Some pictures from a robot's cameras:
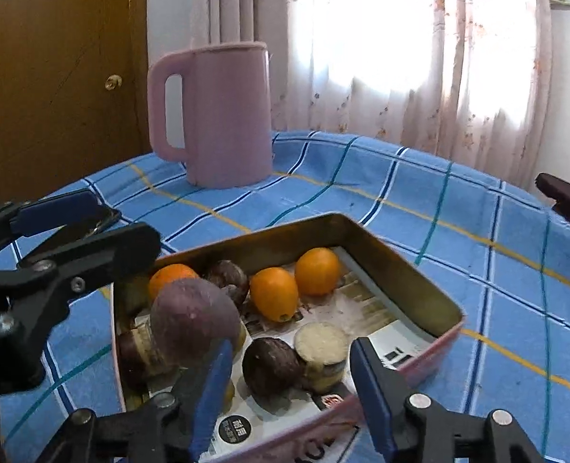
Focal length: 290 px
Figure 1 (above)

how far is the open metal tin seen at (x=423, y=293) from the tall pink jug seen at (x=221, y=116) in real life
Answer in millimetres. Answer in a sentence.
From the tall pink jug seen at (x=221, y=116) to the open metal tin seen at (x=423, y=293) it is 331 mm.
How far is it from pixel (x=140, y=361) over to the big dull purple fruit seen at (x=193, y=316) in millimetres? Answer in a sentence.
From pixel (x=140, y=361) to the big dull purple fruit seen at (x=193, y=316) it is 57 mm.
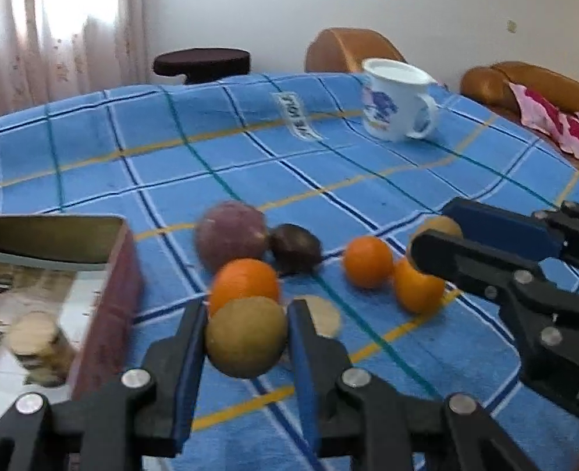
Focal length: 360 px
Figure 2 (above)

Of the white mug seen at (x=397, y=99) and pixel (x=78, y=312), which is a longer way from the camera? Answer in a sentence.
As for the white mug seen at (x=397, y=99) and pixel (x=78, y=312), the farther away is the white mug seen at (x=397, y=99).
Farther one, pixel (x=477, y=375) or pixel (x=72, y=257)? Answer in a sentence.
Out of pixel (x=477, y=375) and pixel (x=72, y=257), the one further from the camera is pixel (x=72, y=257).
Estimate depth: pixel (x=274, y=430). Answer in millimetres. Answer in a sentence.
The estimated depth of pixel (x=274, y=430) from the camera is 153 mm.
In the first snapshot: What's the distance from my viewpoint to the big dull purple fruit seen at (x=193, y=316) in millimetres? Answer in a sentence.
As far as I can tell, the big dull purple fruit seen at (x=193, y=316) is 127 mm from the camera.
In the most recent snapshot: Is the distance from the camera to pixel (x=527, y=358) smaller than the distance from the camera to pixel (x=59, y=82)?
Yes
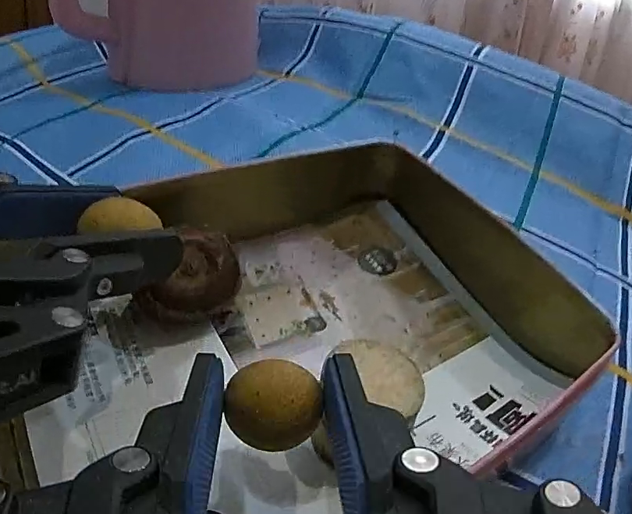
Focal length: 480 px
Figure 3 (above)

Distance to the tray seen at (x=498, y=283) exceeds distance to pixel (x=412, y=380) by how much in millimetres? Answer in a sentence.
In this image, the tray seen at (x=498, y=283) is behind pixel (x=412, y=380) by roughly 56 mm.
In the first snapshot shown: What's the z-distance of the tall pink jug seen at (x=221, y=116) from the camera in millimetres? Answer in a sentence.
As far as I can tell, the tall pink jug seen at (x=221, y=116) is 374 mm from the camera.
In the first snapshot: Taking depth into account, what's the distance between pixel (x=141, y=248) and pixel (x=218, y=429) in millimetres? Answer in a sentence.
Measured point to point, pixel (x=141, y=248) and pixel (x=218, y=429) are 110 mm apart.
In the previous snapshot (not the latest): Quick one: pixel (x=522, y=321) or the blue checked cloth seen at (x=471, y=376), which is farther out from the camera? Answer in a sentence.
Of the blue checked cloth seen at (x=471, y=376) and pixel (x=522, y=321), the more remote from the camera is the blue checked cloth seen at (x=471, y=376).
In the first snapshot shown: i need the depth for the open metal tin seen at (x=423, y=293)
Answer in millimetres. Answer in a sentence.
Relative to the camera, the open metal tin seen at (x=423, y=293) sits at a depth of 183 mm.
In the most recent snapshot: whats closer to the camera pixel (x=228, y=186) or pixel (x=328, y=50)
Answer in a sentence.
Weighing pixel (x=228, y=186) against pixel (x=328, y=50) for camera distance, the nearer is pixel (x=228, y=186).
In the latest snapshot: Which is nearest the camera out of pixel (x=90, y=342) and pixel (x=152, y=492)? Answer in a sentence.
Comparing how far pixel (x=90, y=342) and pixel (x=152, y=492) are from the camera, the nearer is pixel (x=152, y=492).
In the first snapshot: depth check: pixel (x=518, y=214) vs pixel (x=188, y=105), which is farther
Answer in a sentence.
For pixel (x=518, y=214) versus pixel (x=188, y=105), the deeper object is pixel (x=188, y=105).
